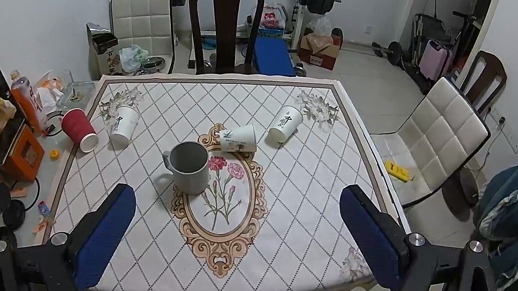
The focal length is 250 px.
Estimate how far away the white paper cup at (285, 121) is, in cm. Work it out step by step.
Real span ≈ 10.3 cm
Opposite edges: (272, 138), (297, 109)
Apparent span = √((297 - 272)² + (138 - 109)²) = 38 px
Depth = focal length · real span / apparent span = 250 · 10.3 / 38 = 67.8 cm
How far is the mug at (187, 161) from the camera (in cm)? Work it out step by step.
Real span ≈ 11.6 cm
Opposite edges: (178, 144), (204, 190)
Apparent span = √((204 - 178)² + (190 - 144)²) = 53 px
Depth = focal length · real span / apparent span = 250 · 11.6 / 53 = 54.7 cm
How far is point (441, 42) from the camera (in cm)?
210.6
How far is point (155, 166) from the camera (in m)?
0.572
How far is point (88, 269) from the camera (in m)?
0.063
